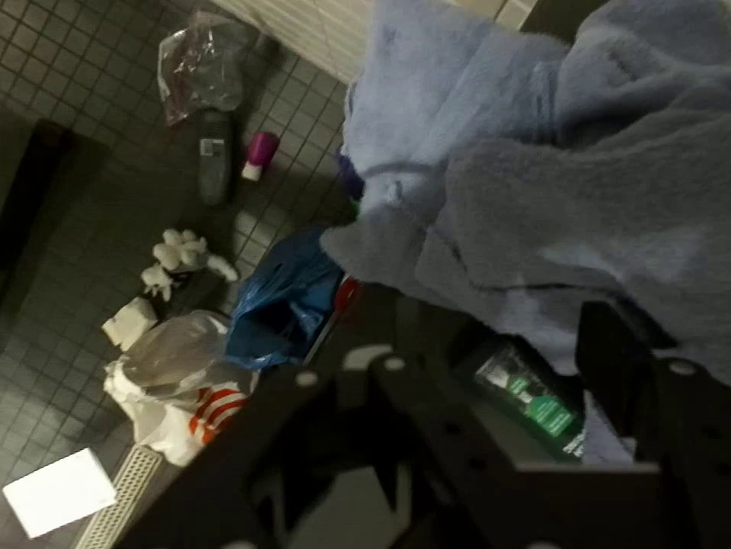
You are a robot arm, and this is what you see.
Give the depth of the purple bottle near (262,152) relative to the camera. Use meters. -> Approximately 1.273 meters
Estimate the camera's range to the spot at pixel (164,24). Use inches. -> Approximately 51.6 inches
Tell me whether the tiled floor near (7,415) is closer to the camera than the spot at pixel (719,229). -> Nope
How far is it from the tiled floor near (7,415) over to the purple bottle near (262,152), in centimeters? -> Approximately 87.5 centimeters
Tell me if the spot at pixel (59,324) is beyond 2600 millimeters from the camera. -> Nope
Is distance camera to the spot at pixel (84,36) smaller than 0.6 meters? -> Nope
